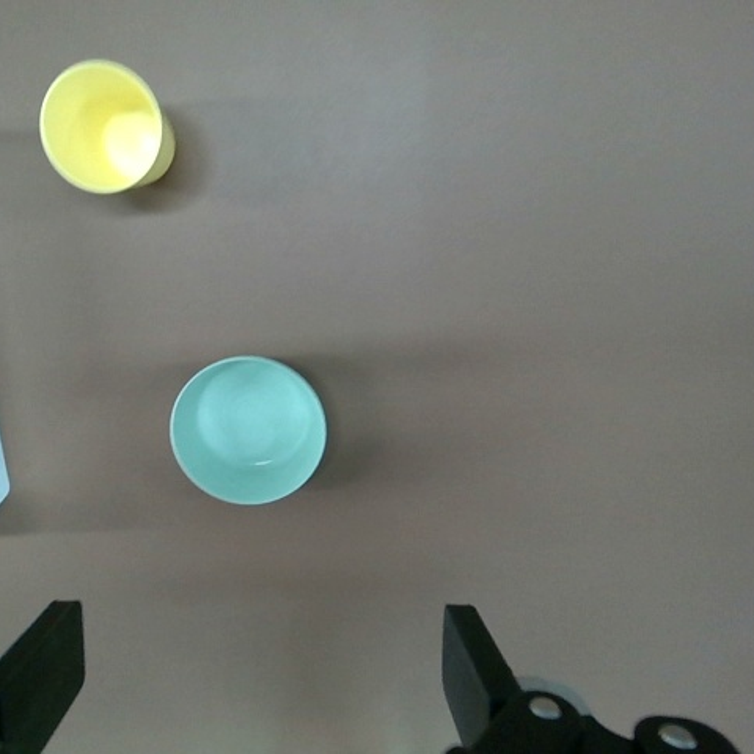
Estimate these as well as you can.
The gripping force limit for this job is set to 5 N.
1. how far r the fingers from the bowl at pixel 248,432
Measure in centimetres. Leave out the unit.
35.8
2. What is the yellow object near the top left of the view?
It is a yellow cup.
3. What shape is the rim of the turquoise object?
Its rim is round.
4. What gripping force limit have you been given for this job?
The gripping force limit is 5 N.
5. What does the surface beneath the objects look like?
It is a plain, smooth grey surface.
